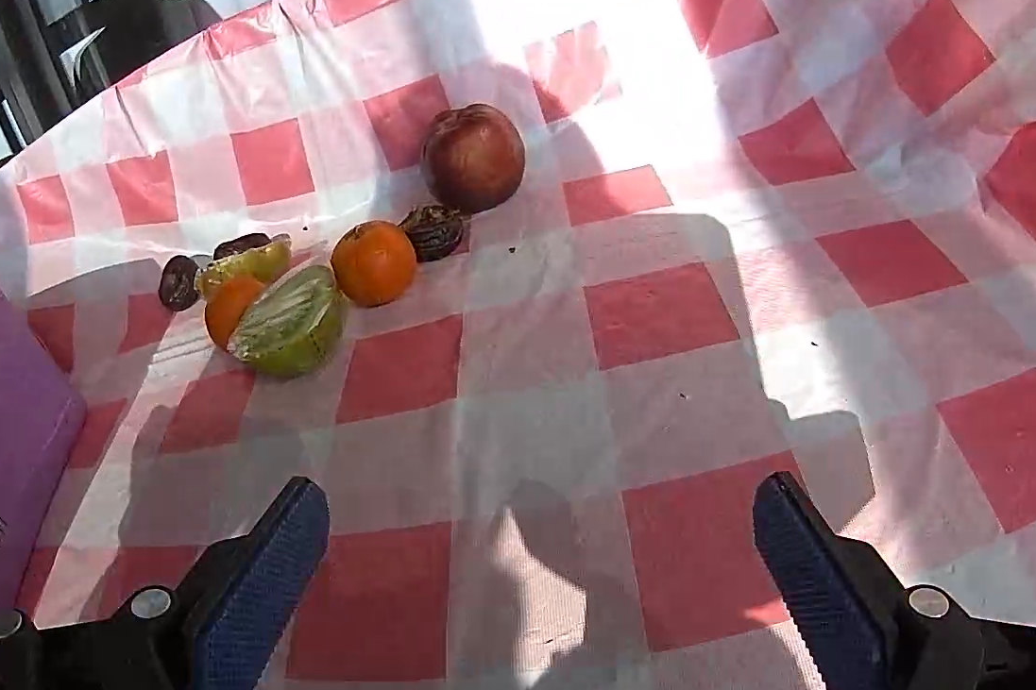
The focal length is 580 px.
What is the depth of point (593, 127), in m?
0.362
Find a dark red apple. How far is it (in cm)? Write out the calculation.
Pixel: (475, 150)
Edge pixels: (423, 171), (523, 146)
Apparent size = √((523 − 423)² + (171 − 146)²) = 103 px
Real size ≈ 6.0 cm
Depth = focal length × real size ÷ apparent size = 580 × 6.0 ÷ 103 = 33.8 cm
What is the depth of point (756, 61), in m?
0.322
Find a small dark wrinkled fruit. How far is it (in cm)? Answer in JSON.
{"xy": [176, 286], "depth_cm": 34.5}
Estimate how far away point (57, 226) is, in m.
0.347
